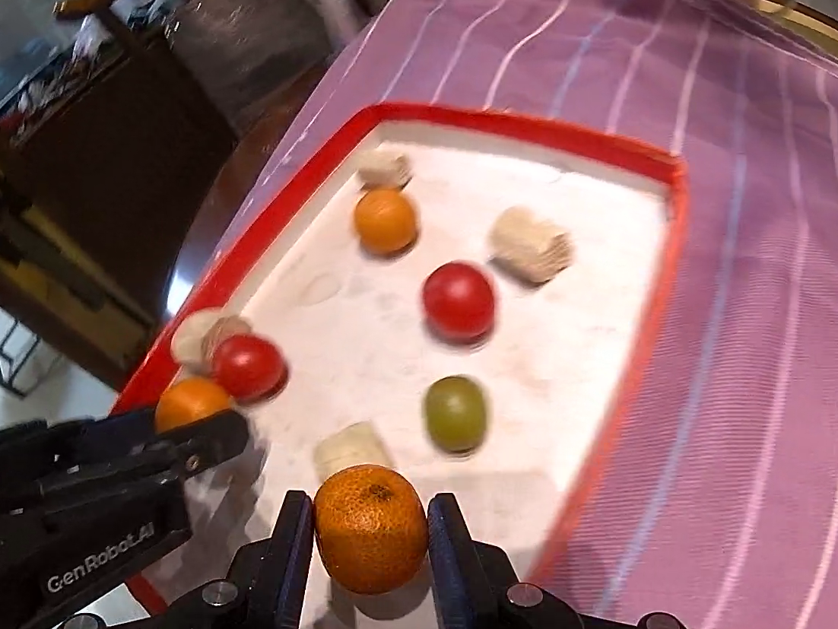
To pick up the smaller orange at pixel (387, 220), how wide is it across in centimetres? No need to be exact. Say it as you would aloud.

Three centimetres

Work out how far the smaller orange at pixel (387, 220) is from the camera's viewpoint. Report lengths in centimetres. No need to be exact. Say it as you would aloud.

Twenty-two centimetres

